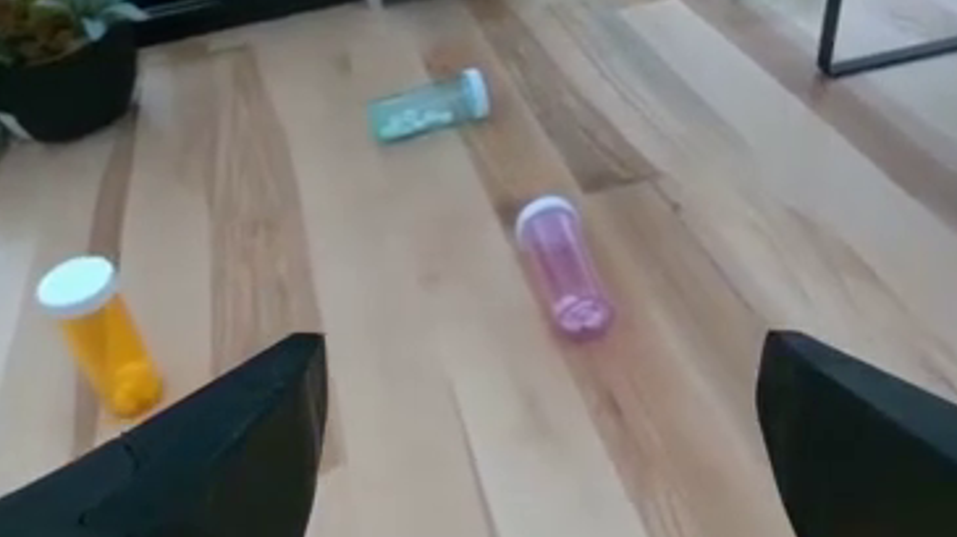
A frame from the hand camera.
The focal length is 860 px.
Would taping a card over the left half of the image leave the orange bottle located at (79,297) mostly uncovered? no
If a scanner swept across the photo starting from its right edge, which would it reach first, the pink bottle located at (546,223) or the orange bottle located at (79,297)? the pink bottle
